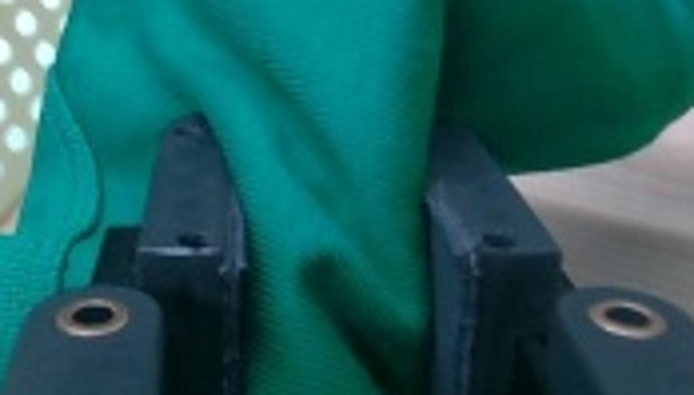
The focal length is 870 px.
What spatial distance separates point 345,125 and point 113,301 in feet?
0.093

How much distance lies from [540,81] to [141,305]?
0.060 m

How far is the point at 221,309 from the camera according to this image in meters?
0.074

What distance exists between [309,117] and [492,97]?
0.030 meters

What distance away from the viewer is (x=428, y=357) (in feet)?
0.276

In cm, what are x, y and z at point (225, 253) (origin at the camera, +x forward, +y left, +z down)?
(7.4, 1.1, 0.5)

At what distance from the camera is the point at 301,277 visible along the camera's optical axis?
0.270 feet

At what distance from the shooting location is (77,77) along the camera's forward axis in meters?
0.112

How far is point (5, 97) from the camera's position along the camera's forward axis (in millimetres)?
302

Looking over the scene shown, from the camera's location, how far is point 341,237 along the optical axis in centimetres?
8.3

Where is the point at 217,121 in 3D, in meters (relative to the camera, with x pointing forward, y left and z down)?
(0.092, 0.014, -0.008)

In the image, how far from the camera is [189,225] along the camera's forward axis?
0.077 m

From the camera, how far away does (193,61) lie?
0.097 meters

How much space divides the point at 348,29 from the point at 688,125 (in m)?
0.201

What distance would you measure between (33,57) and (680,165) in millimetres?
219

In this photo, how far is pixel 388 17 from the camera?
0.281ft

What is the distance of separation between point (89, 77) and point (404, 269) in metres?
0.052

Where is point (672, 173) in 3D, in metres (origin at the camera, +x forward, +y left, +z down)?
(0.254, -0.089, -0.007)
